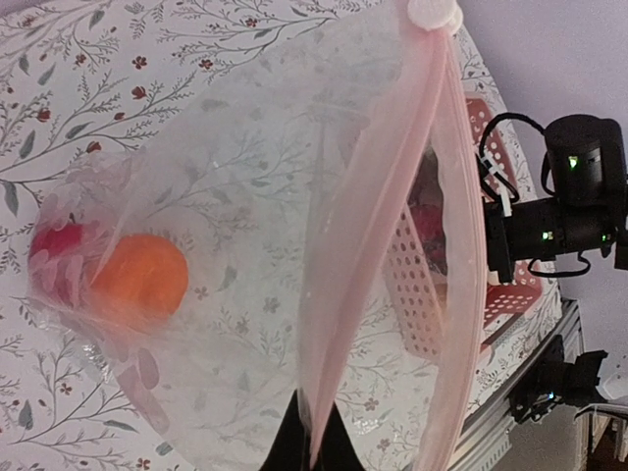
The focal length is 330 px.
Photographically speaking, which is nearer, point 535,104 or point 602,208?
point 602,208

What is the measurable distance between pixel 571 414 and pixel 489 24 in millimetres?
894

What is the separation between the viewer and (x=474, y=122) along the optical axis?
1.322ft

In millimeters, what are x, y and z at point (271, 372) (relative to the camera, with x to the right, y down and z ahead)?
(-39, 139, 308)

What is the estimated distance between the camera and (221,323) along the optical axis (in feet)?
0.98

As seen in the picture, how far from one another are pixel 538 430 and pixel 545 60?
2.349 feet

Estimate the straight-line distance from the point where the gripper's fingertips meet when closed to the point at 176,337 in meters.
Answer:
0.23

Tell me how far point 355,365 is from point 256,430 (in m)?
0.13

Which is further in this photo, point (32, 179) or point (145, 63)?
point (145, 63)

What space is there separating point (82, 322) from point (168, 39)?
1.009 ft

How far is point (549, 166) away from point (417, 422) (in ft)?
1.10

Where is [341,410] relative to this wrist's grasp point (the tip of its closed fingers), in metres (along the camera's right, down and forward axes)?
(0.034, 0.146, 0.239)

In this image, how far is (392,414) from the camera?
0.35 m

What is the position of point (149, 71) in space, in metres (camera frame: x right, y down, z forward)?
(-0.171, -0.170, 0.300)

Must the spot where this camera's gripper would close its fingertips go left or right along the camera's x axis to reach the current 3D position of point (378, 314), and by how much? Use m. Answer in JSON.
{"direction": "right", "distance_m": 0.075}

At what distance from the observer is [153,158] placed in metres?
0.29

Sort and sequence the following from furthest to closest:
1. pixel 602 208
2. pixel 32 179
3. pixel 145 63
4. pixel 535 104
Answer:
pixel 535 104
pixel 145 63
pixel 32 179
pixel 602 208

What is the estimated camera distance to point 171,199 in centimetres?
29.7

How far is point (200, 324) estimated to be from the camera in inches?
11.45

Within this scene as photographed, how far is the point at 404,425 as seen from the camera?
0.36 m

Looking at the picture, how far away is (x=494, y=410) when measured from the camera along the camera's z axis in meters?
0.42

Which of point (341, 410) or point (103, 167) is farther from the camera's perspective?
point (341, 410)

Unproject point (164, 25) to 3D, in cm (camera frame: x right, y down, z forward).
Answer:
(-16.9, -23.8, 31.1)

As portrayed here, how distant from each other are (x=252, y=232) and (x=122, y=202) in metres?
0.13

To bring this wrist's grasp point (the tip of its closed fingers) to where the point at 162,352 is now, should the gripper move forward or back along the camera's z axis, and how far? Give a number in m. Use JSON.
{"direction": "forward", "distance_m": 0.181}

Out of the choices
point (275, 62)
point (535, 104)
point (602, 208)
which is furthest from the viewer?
point (535, 104)

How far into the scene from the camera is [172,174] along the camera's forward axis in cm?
30.0
